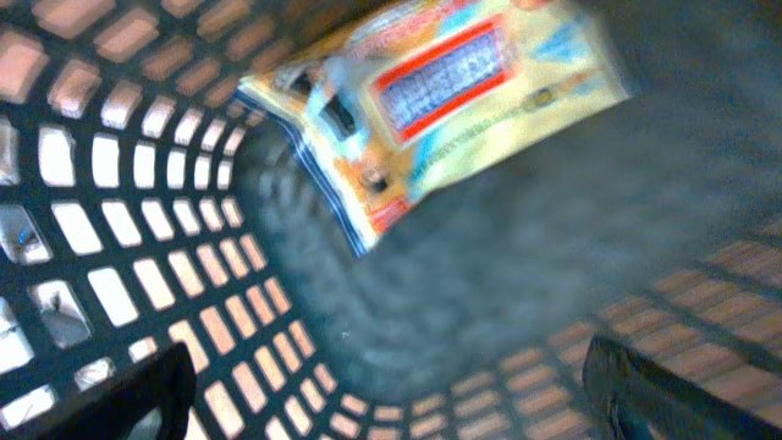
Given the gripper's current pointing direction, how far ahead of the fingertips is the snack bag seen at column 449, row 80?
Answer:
185 millimeters
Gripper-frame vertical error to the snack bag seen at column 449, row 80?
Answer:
up 43 millimeters
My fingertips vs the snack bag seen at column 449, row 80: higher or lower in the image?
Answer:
lower
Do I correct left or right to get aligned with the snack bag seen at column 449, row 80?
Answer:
right
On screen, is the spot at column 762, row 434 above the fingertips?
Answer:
no
